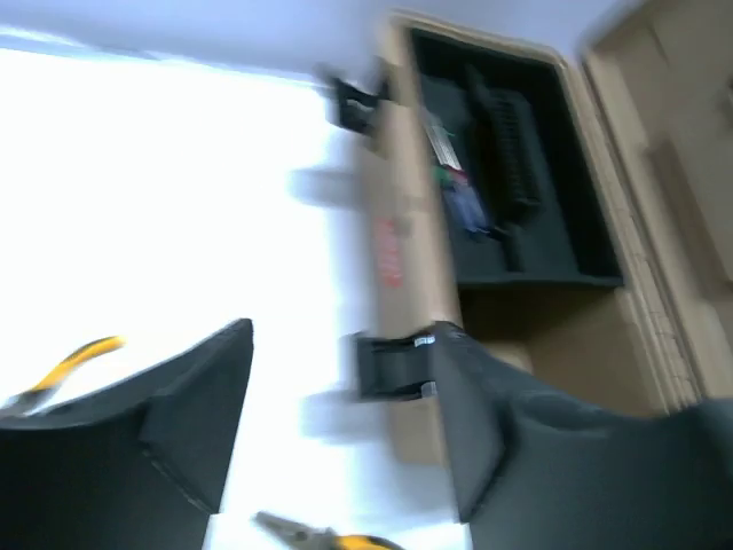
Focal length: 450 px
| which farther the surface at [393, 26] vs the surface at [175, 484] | the surface at [393, 26] |
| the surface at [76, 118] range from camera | 0.476 m |
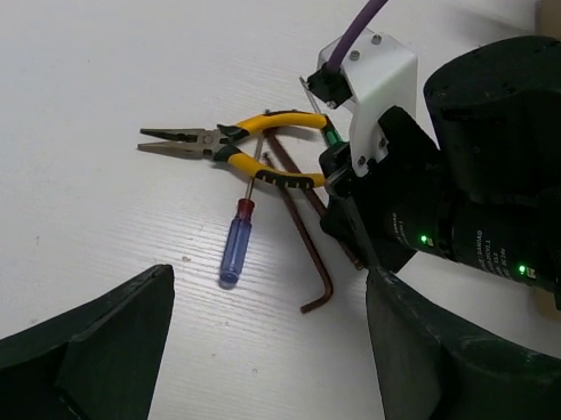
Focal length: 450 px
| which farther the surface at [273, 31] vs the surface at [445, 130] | the surface at [273, 31] |
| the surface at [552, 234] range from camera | 0.189 m |
